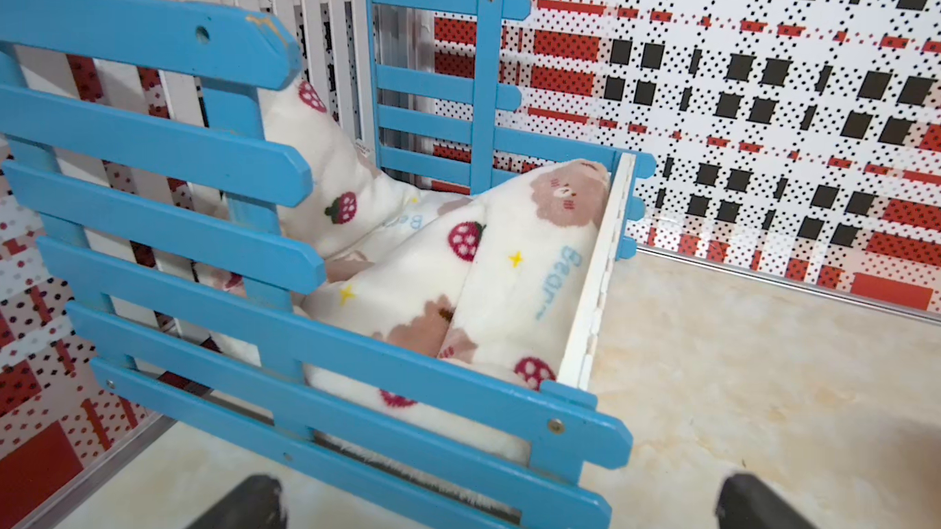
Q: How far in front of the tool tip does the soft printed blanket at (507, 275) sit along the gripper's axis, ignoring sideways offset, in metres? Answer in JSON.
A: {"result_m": 0.194}
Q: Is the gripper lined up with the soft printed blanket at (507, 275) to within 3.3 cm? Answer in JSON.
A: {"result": false}
